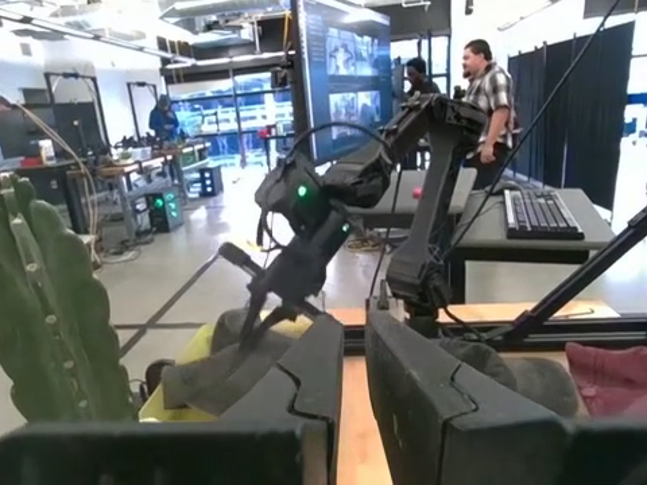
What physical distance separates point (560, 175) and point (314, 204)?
4107 mm

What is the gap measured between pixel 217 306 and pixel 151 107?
366.7 cm

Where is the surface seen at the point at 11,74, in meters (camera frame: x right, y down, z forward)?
(-3.646, -1.959, 4.928)

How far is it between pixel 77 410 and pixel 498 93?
3.180 m

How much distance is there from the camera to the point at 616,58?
3.504m

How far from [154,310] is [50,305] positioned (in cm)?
294.4

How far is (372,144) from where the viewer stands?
1.915 feet

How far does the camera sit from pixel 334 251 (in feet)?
1.772

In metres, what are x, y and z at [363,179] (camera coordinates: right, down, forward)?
(0.048, -0.077, 0.539)

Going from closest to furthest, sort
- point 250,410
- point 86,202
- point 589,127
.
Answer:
point 250,410
point 589,127
point 86,202

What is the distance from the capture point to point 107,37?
5.128 metres

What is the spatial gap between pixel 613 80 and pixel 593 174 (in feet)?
2.438

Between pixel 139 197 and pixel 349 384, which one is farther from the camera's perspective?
pixel 139 197

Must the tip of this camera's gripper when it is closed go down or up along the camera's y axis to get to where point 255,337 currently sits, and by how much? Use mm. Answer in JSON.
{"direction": "down", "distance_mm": 102}

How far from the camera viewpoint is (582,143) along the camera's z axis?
3727mm

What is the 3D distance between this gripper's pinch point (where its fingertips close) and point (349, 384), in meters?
0.574

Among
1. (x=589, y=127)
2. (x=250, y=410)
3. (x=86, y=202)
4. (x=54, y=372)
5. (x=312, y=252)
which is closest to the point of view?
(x=250, y=410)

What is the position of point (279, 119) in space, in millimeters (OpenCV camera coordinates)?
(-553, -1535, 5434)

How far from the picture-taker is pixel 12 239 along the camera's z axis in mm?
239

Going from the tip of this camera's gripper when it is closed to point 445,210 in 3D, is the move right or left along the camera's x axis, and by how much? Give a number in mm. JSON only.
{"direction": "right", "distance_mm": 189}

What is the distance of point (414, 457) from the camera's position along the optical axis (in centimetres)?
7.1

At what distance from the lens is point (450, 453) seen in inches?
2.28

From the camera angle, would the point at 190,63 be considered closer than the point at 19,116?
No

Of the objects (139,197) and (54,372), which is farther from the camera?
(139,197)

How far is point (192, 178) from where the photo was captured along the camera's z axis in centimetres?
566.5

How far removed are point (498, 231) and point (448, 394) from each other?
3.608 feet

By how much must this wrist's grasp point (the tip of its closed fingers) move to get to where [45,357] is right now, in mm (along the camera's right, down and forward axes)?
(-174, 50, 145)
